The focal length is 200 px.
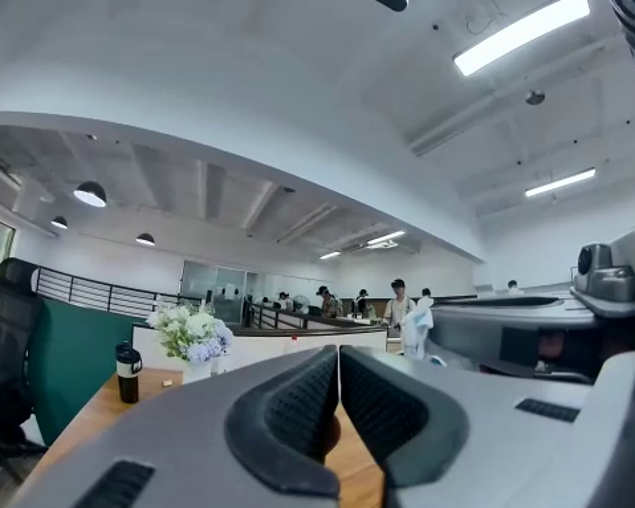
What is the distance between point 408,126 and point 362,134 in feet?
3.030

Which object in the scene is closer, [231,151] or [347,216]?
[231,151]

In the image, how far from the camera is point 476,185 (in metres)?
3.039

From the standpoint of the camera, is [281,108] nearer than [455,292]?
Yes

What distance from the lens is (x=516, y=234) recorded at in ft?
10.189

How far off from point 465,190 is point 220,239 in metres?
6.095

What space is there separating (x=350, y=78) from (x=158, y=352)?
300.3cm

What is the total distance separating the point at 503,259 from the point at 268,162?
4804 millimetres

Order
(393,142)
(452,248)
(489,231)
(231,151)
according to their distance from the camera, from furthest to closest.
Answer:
1. (489,231)
2. (452,248)
3. (393,142)
4. (231,151)

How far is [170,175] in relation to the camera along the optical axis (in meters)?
3.507

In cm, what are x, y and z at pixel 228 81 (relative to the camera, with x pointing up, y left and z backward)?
(147.6, 79.1, -132.9)

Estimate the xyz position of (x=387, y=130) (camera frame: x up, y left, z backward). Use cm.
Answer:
(166.9, -92.7, -232.9)

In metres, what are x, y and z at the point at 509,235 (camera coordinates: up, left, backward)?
(0.389, -4.134, -3.224)

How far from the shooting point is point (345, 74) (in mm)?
1825

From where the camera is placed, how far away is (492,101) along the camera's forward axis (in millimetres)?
1481

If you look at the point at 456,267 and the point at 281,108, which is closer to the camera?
the point at 281,108

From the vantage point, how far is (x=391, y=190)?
2121 mm

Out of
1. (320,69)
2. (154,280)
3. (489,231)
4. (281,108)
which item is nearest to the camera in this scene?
(281,108)

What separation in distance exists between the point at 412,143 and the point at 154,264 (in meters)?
6.457

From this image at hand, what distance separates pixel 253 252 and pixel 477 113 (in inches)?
229.31

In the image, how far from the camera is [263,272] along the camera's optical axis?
5781 millimetres

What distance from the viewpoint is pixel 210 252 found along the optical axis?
5.171 metres

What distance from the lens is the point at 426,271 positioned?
4750 millimetres
